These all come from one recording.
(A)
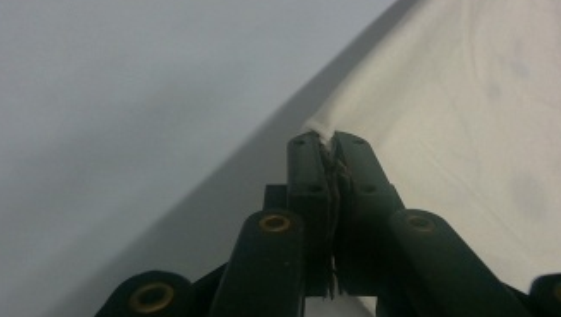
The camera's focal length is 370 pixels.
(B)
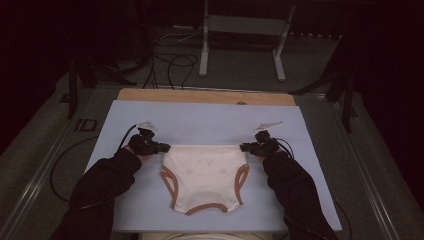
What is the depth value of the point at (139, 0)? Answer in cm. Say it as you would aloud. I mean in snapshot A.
sixteen centimetres
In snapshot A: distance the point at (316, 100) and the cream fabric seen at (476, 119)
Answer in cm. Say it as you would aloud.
eight centimetres
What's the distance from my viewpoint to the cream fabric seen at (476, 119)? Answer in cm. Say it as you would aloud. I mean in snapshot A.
eighteen centimetres
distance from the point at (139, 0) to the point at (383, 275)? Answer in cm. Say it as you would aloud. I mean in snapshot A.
fifteen centimetres
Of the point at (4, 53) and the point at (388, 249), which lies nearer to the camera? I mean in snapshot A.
the point at (388, 249)
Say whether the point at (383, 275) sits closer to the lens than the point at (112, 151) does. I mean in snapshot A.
yes
